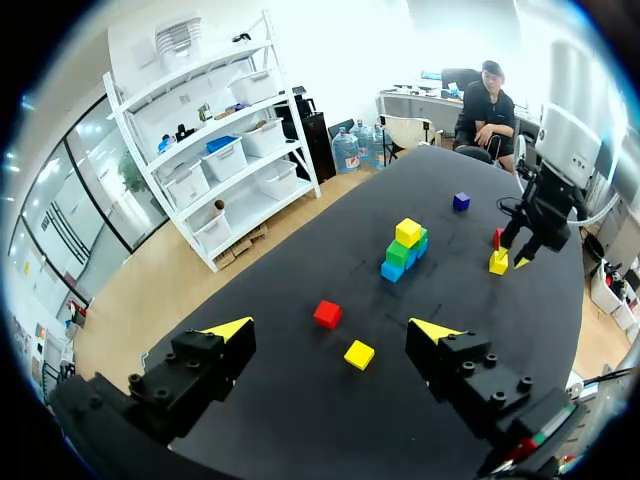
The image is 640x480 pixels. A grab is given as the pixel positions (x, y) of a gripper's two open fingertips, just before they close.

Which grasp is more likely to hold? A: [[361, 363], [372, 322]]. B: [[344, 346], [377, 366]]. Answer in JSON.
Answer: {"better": "B", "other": "finger_hits_object"}

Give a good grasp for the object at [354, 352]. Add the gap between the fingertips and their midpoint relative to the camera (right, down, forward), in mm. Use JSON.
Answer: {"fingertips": [[345, 349], [376, 366]], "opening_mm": 53, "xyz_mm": [44, 161, 267]}

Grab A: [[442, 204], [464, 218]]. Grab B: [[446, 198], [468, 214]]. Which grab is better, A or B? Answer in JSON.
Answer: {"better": "B", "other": "misses"}

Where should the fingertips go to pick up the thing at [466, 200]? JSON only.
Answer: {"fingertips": [[451, 198], [473, 211]]}

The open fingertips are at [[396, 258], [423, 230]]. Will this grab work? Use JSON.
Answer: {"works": true}

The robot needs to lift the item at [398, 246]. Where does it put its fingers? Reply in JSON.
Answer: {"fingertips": [[387, 233], [429, 245]]}

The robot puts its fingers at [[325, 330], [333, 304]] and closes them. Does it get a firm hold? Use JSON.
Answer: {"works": true}

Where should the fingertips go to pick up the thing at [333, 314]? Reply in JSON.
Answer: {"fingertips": [[306, 320], [353, 313]]}

